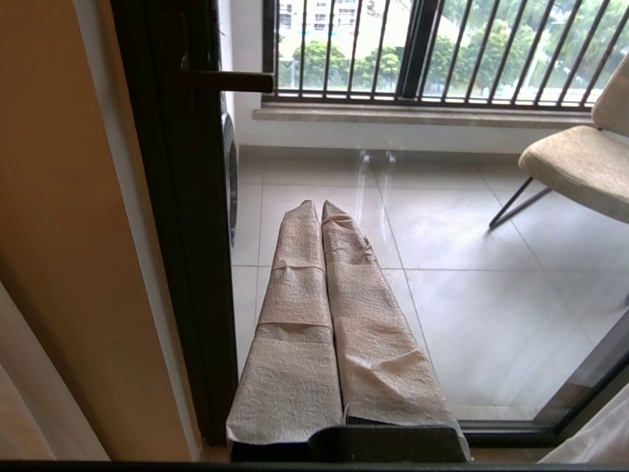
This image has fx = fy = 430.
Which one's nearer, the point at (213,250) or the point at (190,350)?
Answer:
the point at (213,250)
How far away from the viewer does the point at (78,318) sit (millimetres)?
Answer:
614 millimeters
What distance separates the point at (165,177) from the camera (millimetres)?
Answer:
571 millimeters
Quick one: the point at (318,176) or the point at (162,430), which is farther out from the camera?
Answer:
the point at (318,176)
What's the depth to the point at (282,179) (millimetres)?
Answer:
1986 millimeters
